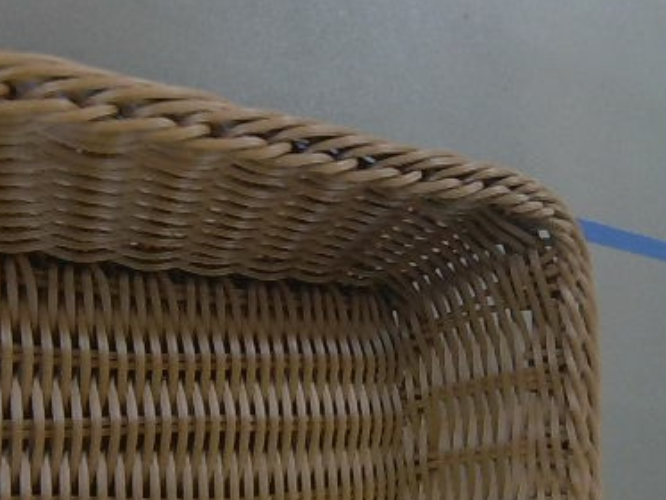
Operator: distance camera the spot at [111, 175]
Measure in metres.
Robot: 0.213 m
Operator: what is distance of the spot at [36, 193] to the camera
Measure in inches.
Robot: 8.4 in
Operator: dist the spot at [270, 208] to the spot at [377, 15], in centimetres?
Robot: 13.6 cm
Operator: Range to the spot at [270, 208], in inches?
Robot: 9.5 in
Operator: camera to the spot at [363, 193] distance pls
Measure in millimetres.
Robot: 247 mm
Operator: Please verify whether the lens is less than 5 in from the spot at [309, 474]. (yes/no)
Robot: no
